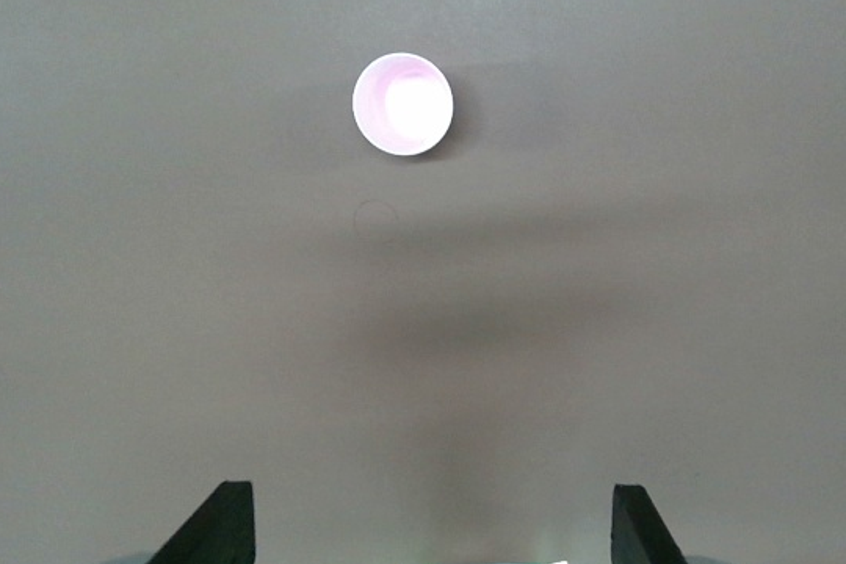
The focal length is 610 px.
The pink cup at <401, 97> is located four hundred thirteen millimetres from the end effector's fingertips.
